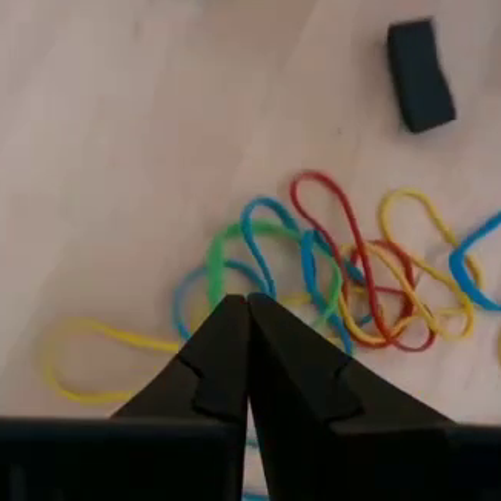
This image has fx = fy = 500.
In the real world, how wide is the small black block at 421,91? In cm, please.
2.1 cm
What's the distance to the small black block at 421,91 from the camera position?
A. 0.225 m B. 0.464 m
A. 0.225 m
